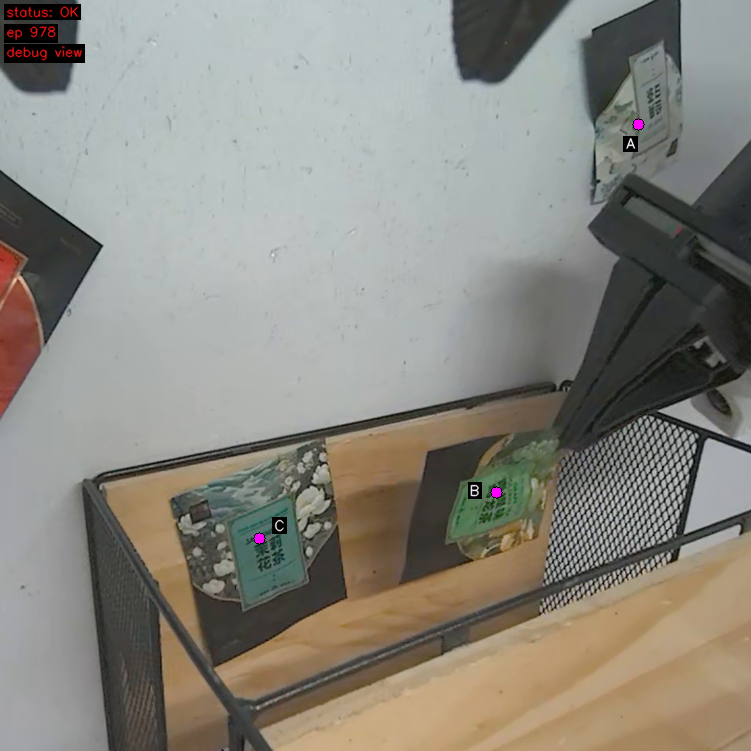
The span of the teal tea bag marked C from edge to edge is 7.5 cm.
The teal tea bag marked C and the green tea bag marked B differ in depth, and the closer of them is the teal tea bag.
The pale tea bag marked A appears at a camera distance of 38.3 cm.
